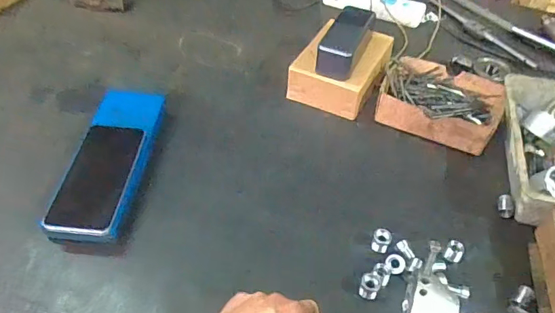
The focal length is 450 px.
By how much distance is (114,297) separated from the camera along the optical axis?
47.7 cm

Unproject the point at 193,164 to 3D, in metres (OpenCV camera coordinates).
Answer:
(-0.113, 0.011, 0.605)

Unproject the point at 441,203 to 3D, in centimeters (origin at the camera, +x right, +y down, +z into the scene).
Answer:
(21.6, 6.2, 60.7)

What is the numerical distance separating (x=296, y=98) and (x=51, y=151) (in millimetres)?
368

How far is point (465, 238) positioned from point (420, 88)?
0.860 feet

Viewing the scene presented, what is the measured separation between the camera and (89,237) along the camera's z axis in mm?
503

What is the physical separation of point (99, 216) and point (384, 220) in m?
0.346

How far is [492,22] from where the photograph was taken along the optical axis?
93.3cm

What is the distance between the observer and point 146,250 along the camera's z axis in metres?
0.503

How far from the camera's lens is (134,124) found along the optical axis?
0.597 metres

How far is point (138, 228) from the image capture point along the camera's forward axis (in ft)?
1.697

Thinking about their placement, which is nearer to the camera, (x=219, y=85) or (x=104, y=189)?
(x=104, y=189)

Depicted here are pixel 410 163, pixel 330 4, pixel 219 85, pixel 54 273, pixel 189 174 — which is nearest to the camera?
pixel 54 273

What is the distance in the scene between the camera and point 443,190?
624mm

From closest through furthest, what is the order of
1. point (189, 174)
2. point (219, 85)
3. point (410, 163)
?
point (189, 174), point (410, 163), point (219, 85)

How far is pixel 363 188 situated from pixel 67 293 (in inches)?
15.07

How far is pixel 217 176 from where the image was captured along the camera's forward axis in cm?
59.0

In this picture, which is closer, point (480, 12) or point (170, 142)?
point (170, 142)

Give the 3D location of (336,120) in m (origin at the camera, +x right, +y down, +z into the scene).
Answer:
(0.090, -0.055, 0.703)

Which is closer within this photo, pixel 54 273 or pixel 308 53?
pixel 54 273

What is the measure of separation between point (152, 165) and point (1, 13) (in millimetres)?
576

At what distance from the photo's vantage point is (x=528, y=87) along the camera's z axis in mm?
698

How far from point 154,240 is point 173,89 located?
316 millimetres
